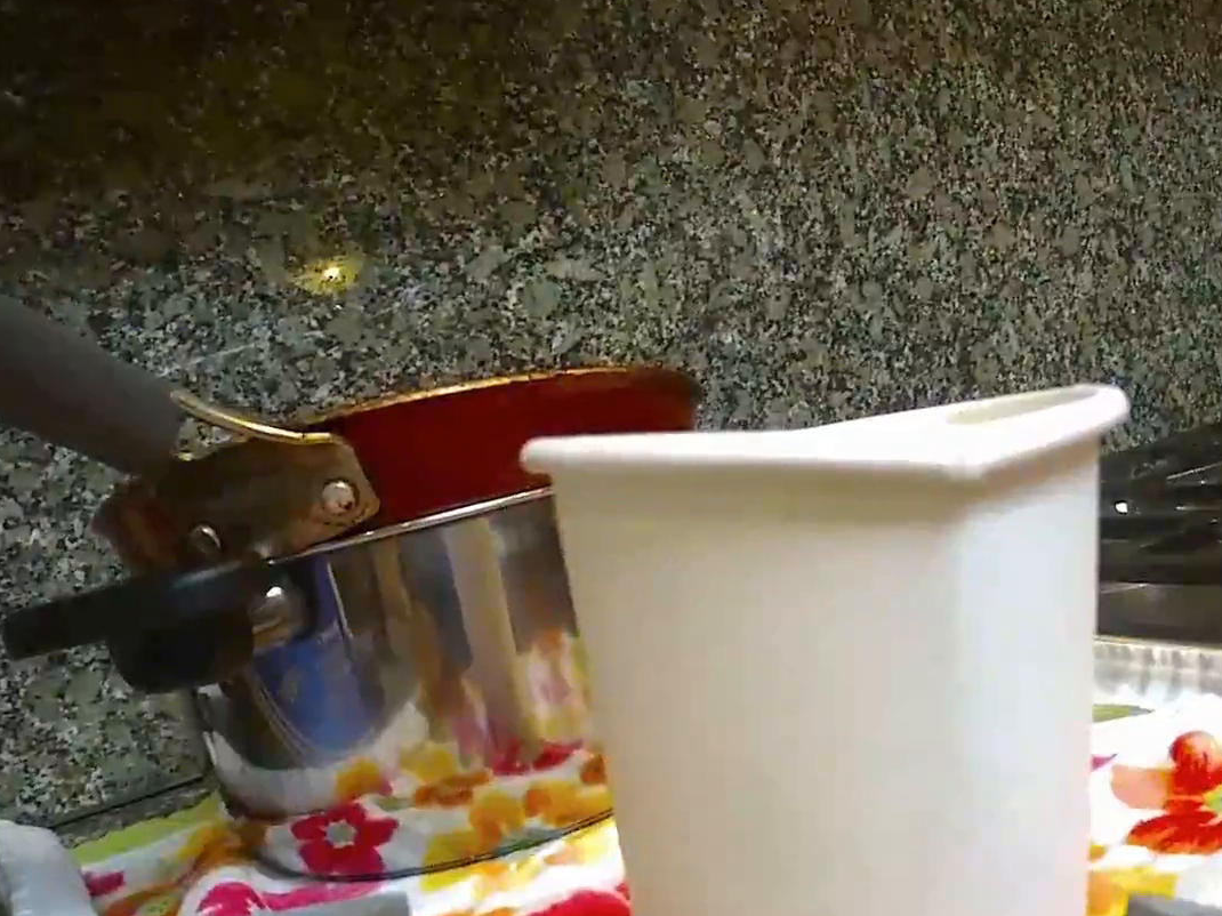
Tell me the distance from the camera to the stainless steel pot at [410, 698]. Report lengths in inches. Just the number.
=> 12.2
